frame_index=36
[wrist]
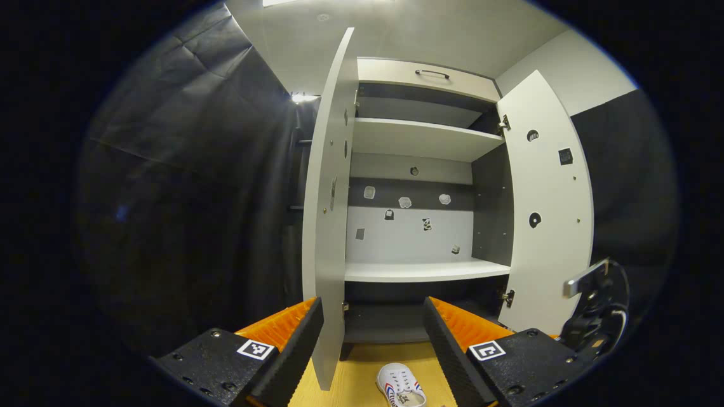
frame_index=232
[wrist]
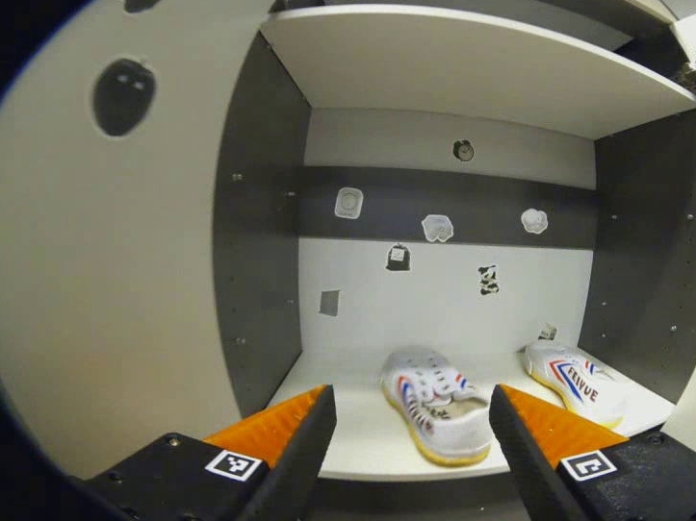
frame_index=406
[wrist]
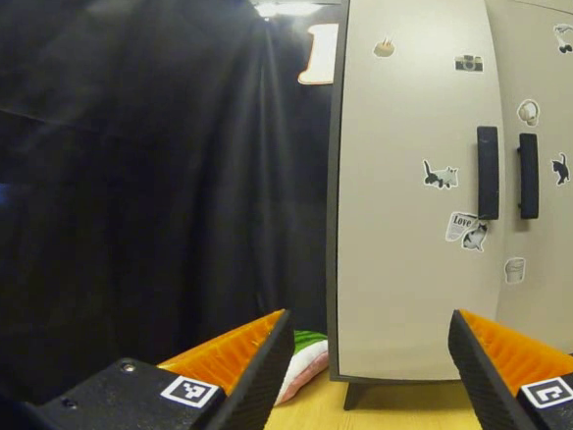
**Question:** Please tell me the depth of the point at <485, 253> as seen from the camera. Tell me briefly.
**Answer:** Approximately 24.6 centimetres.

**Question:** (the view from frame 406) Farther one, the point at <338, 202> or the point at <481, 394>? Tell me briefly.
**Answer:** I think the point at <338, 202>.

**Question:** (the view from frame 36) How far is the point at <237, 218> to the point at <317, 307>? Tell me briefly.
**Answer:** About 69.5 centimetres, straight-line.

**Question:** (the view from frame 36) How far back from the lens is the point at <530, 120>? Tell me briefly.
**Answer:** That's 33.2 centimetres.

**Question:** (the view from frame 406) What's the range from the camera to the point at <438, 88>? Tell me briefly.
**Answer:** The point at <438, 88> sits about 25.5 centimetres away.

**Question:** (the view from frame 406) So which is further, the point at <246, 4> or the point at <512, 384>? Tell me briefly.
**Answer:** The point at <246, 4> lies farther out.

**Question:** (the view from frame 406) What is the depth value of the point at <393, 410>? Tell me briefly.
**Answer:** The camera is 39.2 centimetres from the point at <393, 410>.

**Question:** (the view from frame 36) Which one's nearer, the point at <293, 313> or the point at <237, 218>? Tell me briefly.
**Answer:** The point at <293, 313>.

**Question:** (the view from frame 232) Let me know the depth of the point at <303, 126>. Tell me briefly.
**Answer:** That's 39.1 centimetres.

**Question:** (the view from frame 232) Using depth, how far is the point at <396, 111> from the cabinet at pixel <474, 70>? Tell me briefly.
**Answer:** approx 15.6 centimetres

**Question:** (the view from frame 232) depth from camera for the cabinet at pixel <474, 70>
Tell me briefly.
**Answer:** 25.7 centimetres.

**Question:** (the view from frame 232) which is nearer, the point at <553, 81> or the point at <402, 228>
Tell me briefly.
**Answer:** Looks like the point at <553, 81>.

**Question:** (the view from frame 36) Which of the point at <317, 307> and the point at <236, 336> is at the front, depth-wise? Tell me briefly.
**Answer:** Looks like the point at <236, 336>.

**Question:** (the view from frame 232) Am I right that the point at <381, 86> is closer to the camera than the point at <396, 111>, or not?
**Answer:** yes

